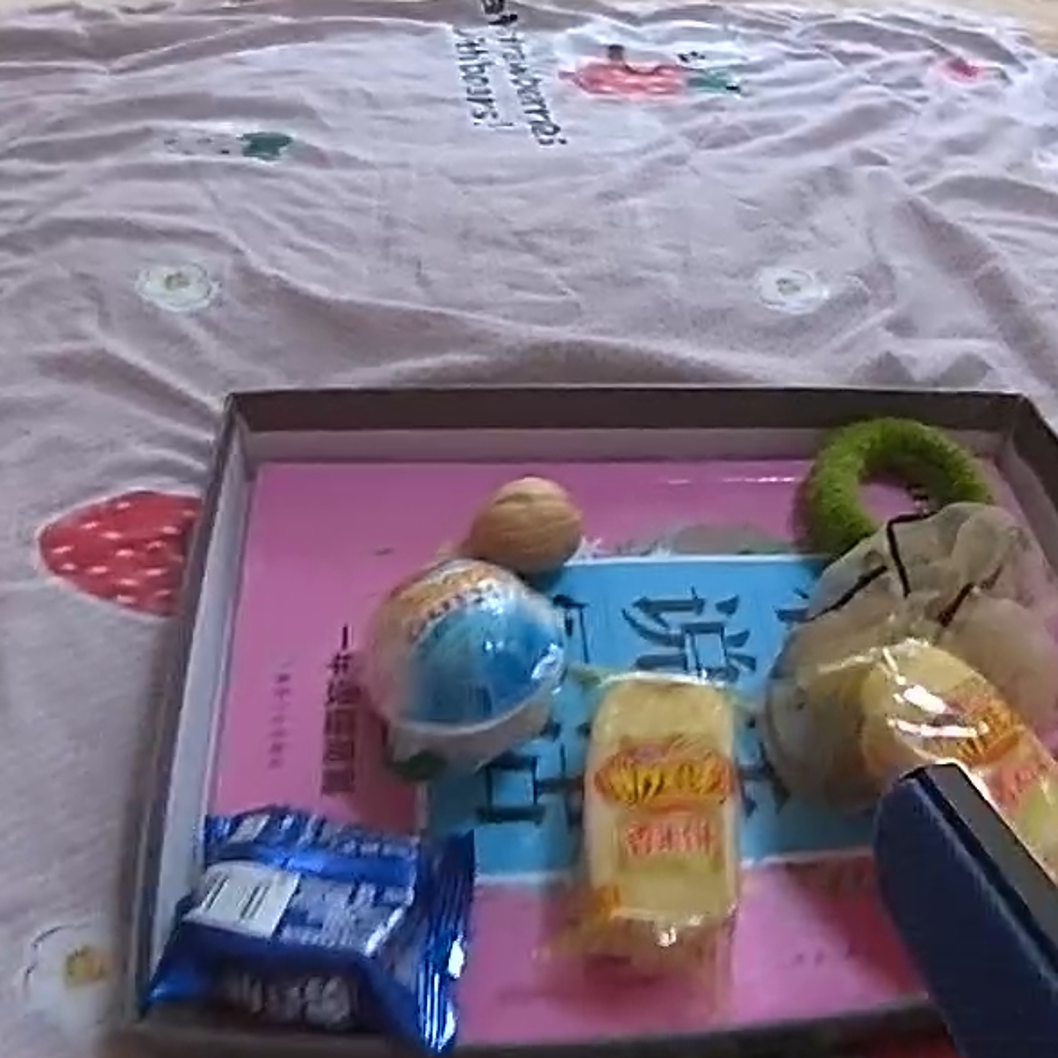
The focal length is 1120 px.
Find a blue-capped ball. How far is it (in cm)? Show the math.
Position in the image: (467, 667)
Opposite edges: (372, 693), (564, 631)
Span in the image = √((564 − 372)² + (693 − 631)²) = 202 px
Real span ≈ 5.2 cm
Distance from the camera = focal length × real span / span in the image = 1120 × 5.2 / 202 = 28.8 cm
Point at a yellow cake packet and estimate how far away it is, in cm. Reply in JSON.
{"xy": [660, 824], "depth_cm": 26.1}
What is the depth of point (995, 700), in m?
0.255
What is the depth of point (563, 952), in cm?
26.1
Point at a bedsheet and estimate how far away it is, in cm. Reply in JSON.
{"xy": [440, 226], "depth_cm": 51.1}
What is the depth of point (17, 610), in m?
0.347
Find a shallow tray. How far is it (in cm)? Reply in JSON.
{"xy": [200, 586], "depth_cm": 33.1}
